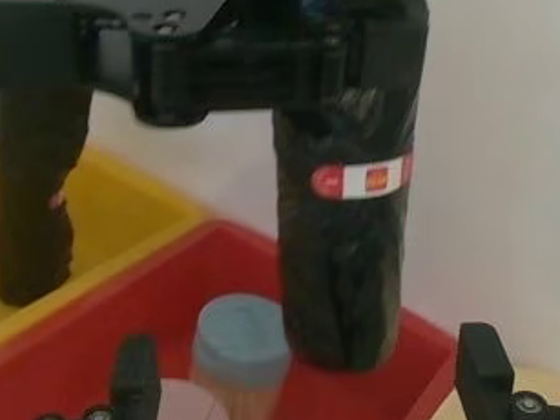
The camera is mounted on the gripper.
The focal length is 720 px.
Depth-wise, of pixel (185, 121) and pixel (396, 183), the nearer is pixel (185, 121).
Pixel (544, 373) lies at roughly 41 cm from the camera.
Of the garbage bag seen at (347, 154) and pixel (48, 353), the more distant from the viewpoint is pixel (48, 353).
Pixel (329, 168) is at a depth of 22 cm.
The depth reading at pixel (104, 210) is 51 cm.
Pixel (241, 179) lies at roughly 47 cm from the camera.
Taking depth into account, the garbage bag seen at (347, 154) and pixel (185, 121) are 5 cm apart.
